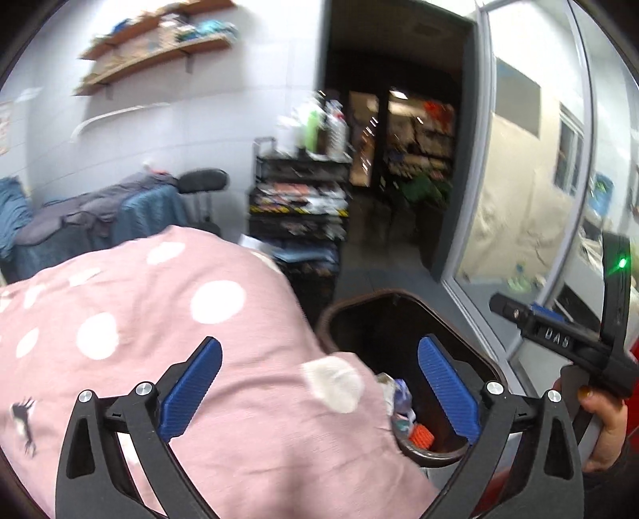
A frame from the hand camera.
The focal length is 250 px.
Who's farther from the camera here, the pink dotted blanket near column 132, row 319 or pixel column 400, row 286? pixel column 400, row 286
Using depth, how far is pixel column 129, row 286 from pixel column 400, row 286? about 162 centimetres
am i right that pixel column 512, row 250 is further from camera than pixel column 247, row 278 yes
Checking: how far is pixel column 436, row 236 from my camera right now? about 189 centimetres
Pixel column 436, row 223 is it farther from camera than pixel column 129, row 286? yes
